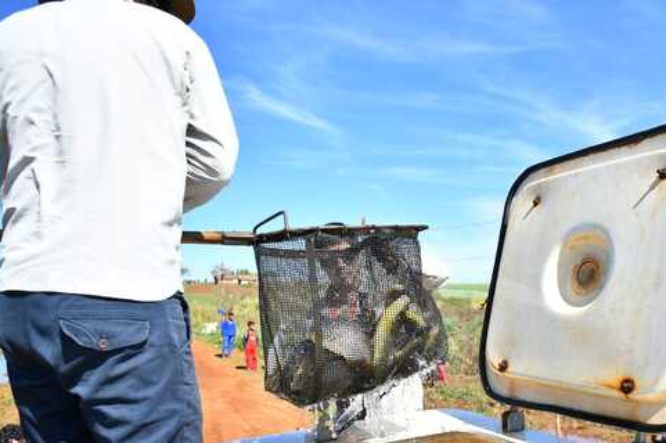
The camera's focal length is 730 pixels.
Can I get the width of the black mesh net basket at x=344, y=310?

About 0.48 meters.

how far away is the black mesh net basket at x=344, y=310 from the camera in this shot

The depth is 2.08 meters.

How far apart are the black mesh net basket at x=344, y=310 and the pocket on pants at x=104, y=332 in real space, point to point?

Roughly 0.88 meters.

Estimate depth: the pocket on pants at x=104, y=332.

About 1.30 meters.

